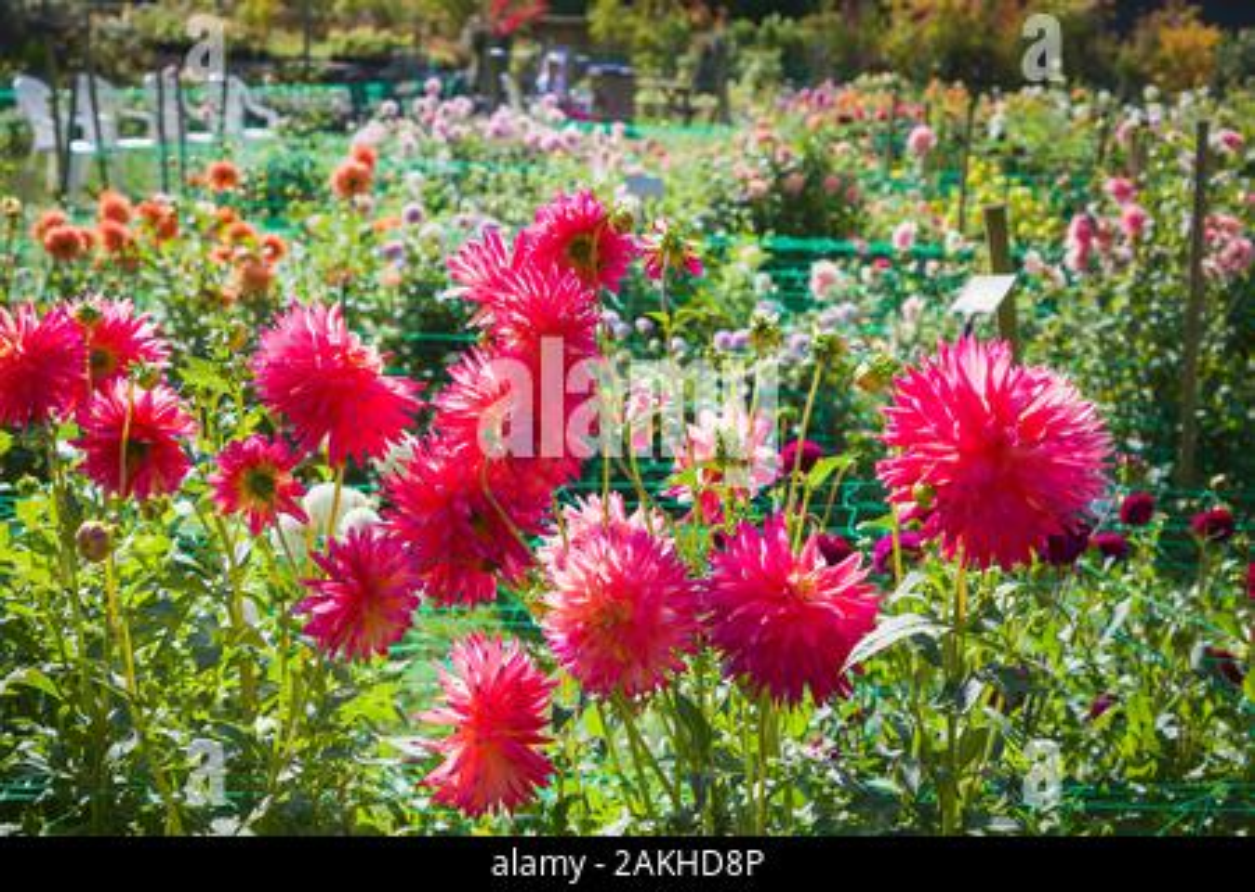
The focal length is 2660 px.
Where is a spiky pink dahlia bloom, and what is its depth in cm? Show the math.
Location: (991, 452)
Opposite edges: (902, 377), (1077, 519)
Apparent size = √((1077 − 902)² + (519 − 377)²) = 225 px
Physical size ≈ 17.5 cm
Depth = focal length × physical size / apparent size = 2660 × 17.5 / 225 = 206.9 cm
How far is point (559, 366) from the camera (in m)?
2.14
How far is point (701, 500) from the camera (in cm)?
243.4
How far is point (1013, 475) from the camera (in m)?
2.04
